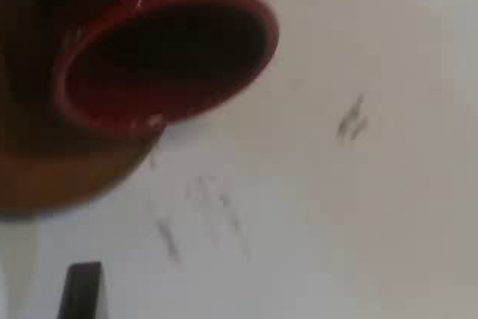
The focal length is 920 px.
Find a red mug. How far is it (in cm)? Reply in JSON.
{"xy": [163, 29], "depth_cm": 43.9}
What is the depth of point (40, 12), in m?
0.38
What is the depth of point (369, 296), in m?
0.43
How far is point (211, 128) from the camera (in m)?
0.47
